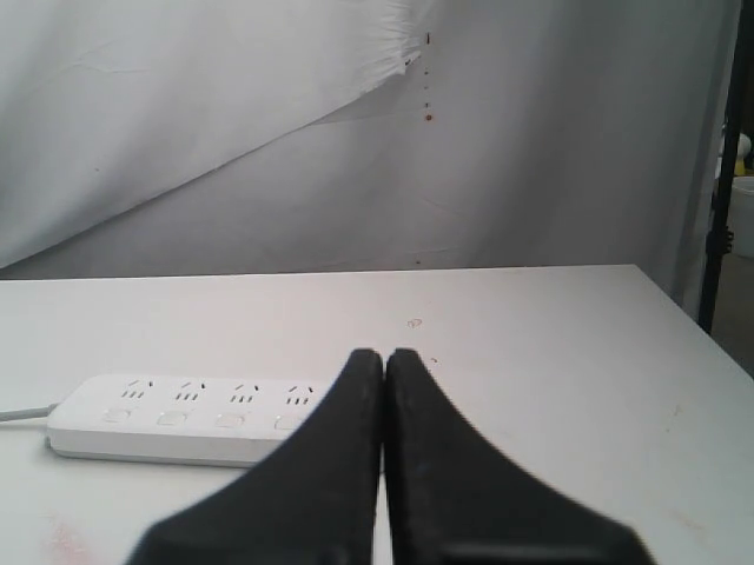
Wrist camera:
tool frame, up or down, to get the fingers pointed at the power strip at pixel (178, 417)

Move the gripper down.

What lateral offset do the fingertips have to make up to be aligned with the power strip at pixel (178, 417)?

0.138m to the left, roughly.

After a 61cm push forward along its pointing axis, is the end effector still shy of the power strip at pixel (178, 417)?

nope

